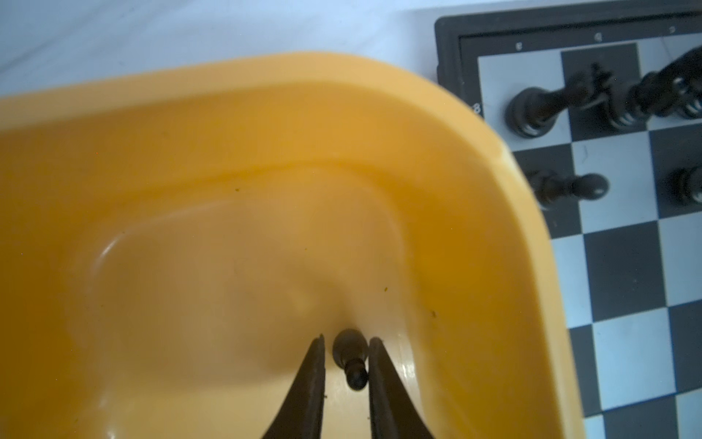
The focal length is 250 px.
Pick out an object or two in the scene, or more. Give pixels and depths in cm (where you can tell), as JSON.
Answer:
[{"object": "yellow tray", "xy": [266, 113]}, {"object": "black pawn", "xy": [350, 353], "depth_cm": 10.3}]

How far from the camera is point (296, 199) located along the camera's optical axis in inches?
4.18

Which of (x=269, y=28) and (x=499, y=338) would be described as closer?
(x=499, y=338)

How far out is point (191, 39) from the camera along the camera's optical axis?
0.347 ft

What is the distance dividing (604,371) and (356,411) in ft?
0.350

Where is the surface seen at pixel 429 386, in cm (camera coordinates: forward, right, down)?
(10.9, 3.6, 7.2)

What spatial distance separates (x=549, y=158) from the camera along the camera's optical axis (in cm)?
10.1

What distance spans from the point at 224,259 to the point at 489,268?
0.321ft

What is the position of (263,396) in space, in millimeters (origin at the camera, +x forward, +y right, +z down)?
(107, -37, 75)

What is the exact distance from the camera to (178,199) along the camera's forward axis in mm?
100

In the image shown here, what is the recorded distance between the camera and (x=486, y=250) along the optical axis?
61 millimetres

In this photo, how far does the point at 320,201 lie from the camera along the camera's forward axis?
0.107m

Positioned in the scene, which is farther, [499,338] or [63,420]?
[63,420]

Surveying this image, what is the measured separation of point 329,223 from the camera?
0.108 meters

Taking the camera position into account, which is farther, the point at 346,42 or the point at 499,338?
the point at 346,42

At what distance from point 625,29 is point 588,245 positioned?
0.086 meters

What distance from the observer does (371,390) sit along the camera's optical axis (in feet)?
0.270

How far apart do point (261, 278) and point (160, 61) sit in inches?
3.80
